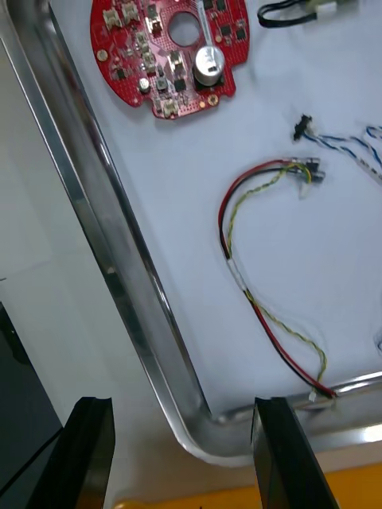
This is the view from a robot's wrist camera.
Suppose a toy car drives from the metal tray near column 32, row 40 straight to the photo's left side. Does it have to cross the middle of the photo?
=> no
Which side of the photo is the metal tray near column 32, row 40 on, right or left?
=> left
